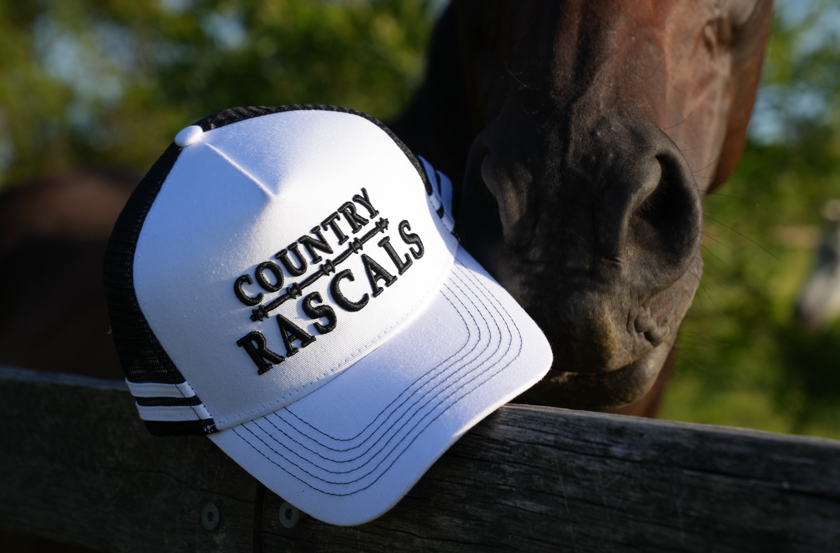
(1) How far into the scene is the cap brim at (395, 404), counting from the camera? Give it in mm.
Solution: 408 millimeters
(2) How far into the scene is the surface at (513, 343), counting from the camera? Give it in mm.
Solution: 435 millimeters
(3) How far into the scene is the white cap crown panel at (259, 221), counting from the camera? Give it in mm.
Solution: 428 millimeters
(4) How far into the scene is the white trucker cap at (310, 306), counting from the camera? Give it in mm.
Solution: 429 millimeters
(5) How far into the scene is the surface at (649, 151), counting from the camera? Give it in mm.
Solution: 453 millimeters
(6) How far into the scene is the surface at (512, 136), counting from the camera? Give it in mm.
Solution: 477 millimeters
